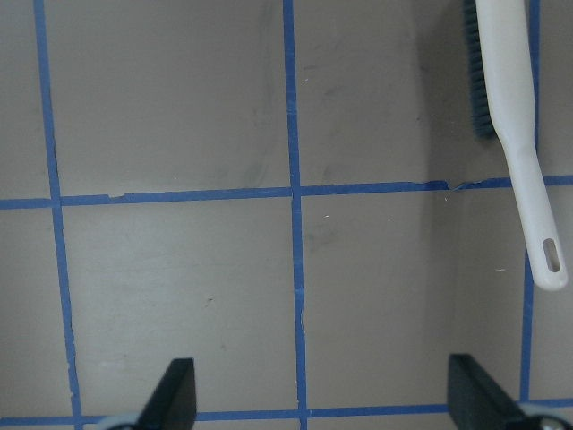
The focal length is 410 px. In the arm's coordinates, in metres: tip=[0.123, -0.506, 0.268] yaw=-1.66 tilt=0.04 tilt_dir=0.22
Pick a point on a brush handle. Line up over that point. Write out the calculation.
Brush handle: at (538, 223)
Spot straight below the gripper: (304, 258)
Offset right in the picture ≈ 0.193 m
Offset up in the picture ≈ 0.038 m
Picture right, in the arm's axes = (cos(yaw), sin(yaw)) = (cos(-1.66), sin(-1.66)) = (-0.089, -0.996)
Picture up, in the arm's axes = (-sin(yaw), cos(yaw)) = (0.996, -0.089)
Move = offset right * picture right + offset up * picture up = 0.193 * (-0.089, -0.996) + 0.038 * (0.996, -0.089) = (0.021, -0.196) m
Goal = tip + move = (0.123, -0.506) + (0.021, -0.196) = (0.144, -0.702) m
Length of the move = sqrt(0.021^2 + (-0.196)^2) = 0.197 m
Lined up to begin with (within 0.02 m)? 0.197 >= 0.02, so no
